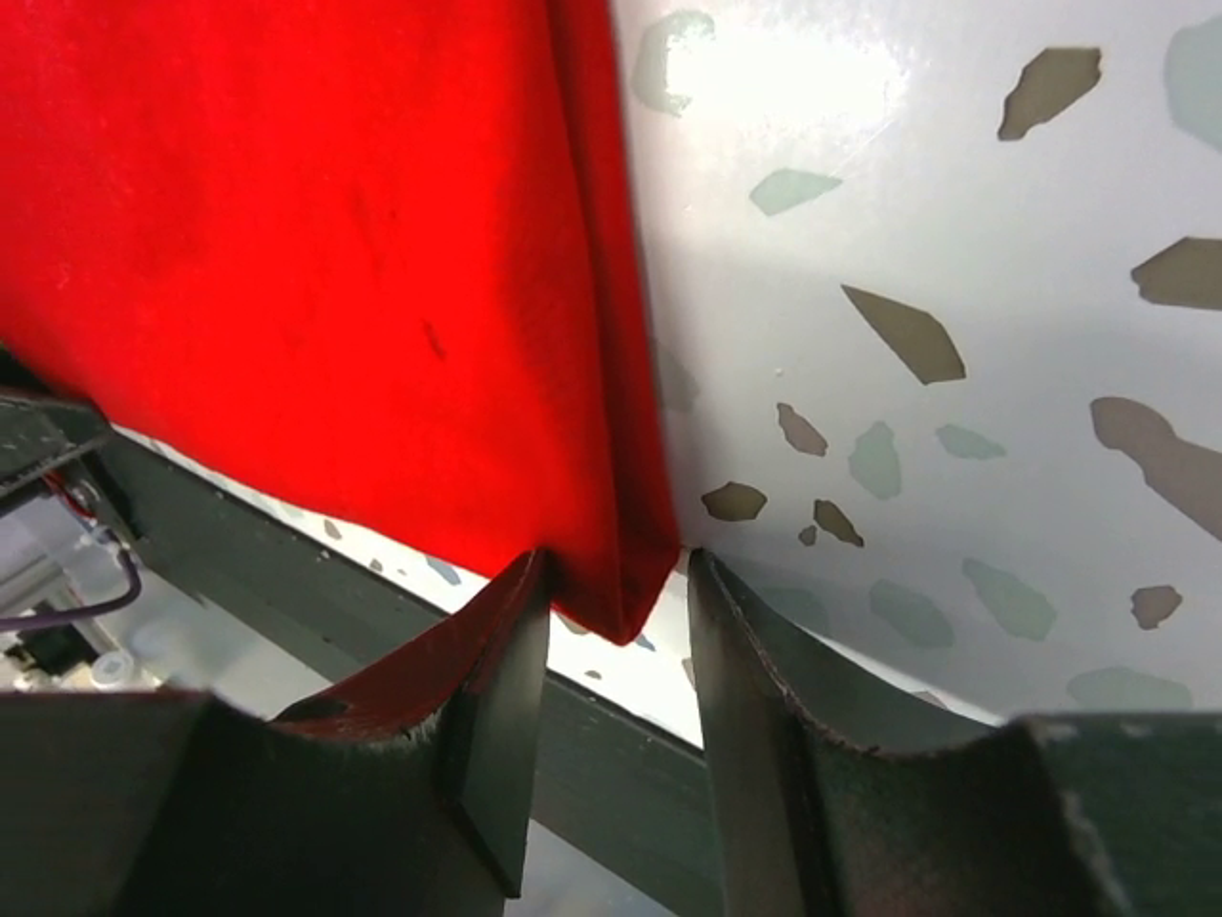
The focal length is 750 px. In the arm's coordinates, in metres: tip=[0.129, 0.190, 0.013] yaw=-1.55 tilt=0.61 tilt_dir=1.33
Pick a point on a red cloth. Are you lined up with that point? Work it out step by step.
Red cloth: at (316, 237)
Where the gripper would land if lowered straight down: (619, 560)
Error right in the picture ≈ -0.058 m
Error up in the picture ≈ 0.056 m
Picture right, in the arm's axes = (cos(yaw), sin(yaw)) = (cos(-1.55), sin(-1.55)) = (0.021, -1.000)
Picture up, in the arm's axes = (-sin(yaw), cos(yaw)) = (1.000, 0.021)
Move = error right × picture right + error up × picture up = -0.058 × (0.021, -1.000) + 0.056 × (1.000, 0.021) = (0.055, 0.059) m
New position = tip + move = (0.129, 0.190) + (0.055, 0.059) = (0.184, 0.249) m
Length of the move = √(0.055² + 0.059²) = 0.081 m
Lined up (within 0.02 m)? 0.081 ≥ 0.02, so no
